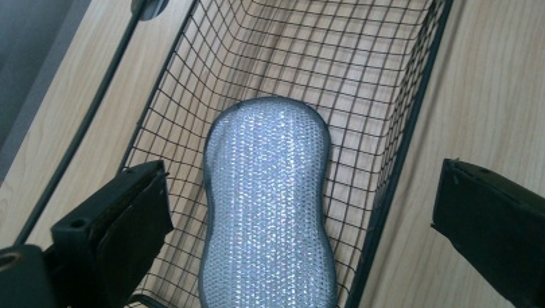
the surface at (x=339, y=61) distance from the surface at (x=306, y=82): 3.1 cm
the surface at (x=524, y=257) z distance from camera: 6.6 cm
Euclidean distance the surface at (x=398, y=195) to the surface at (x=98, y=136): 27.8 cm
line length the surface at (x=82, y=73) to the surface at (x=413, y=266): 36.1 cm
